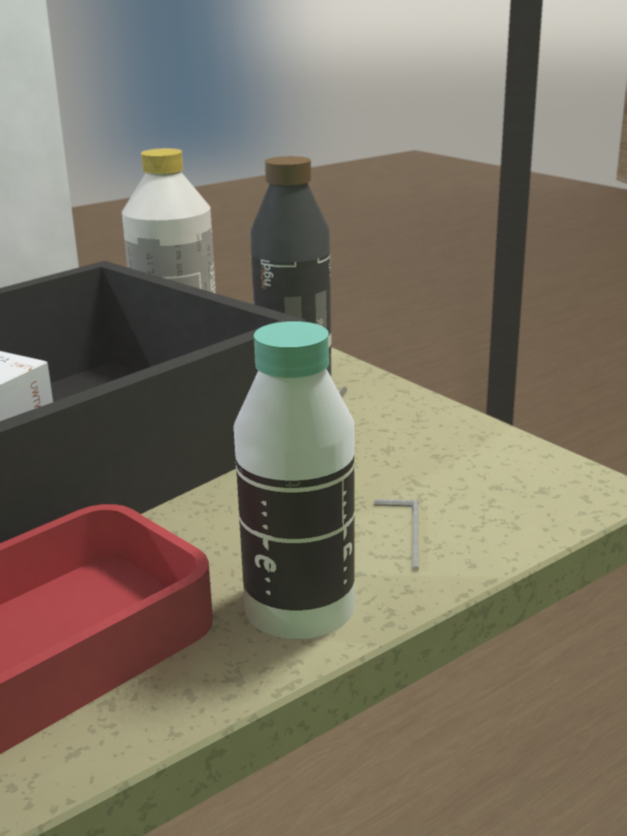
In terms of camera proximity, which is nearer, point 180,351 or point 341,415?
point 341,415

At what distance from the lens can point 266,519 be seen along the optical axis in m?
0.410

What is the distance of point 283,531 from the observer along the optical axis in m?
0.410

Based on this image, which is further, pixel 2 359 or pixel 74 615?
pixel 2 359

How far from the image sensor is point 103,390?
49.6cm

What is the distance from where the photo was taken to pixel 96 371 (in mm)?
713

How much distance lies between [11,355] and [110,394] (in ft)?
0.223

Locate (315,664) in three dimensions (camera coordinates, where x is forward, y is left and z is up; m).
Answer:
(0.416, -0.001, -0.104)

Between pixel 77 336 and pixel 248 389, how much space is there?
190mm

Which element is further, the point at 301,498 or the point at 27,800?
the point at 301,498

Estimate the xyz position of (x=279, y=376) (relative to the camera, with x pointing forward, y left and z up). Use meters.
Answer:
(0.392, 0.013, 0.016)

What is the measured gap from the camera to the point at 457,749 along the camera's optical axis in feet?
5.373

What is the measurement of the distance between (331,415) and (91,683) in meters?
0.144

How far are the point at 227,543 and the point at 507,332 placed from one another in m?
1.788

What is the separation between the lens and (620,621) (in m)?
1.940

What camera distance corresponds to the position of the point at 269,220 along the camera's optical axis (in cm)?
64.4

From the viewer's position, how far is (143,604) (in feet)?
1.333

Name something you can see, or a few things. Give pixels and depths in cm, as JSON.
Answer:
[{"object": "hex key", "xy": [415, 524], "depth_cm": 51.2}]
